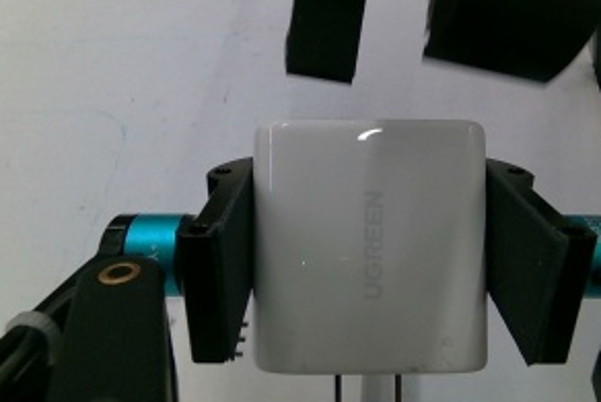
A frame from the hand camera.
**Question:** Find the distance between the white UGREEN charger at pixel (371, 184) and the camera.
**Answer:** around 8.9 cm

**Question:** How wide is the white UGREEN charger at pixel (371, 184) where the fingers would close on it?
**Answer:** around 4.6 cm

